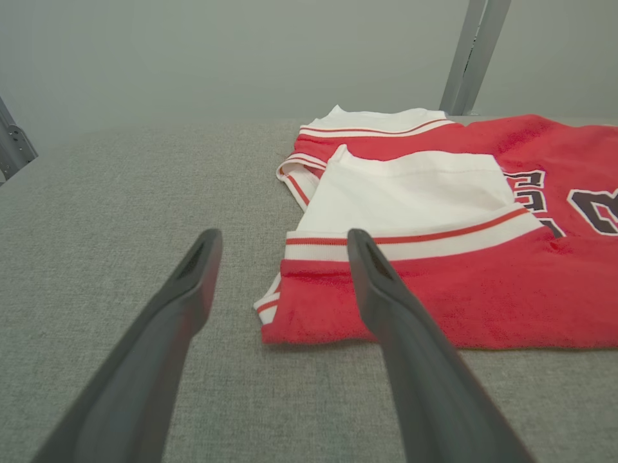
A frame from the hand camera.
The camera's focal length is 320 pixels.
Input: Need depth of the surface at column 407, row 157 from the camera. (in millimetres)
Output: 261 millimetres
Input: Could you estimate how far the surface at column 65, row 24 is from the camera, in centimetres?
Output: 52 centimetres
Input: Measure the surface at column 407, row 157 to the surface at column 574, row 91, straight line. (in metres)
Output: 0.70 metres
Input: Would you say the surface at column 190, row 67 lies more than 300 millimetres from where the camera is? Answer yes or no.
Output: Yes
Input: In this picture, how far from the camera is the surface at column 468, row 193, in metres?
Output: 0.22 metres
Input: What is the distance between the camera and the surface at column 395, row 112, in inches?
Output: 28 inches
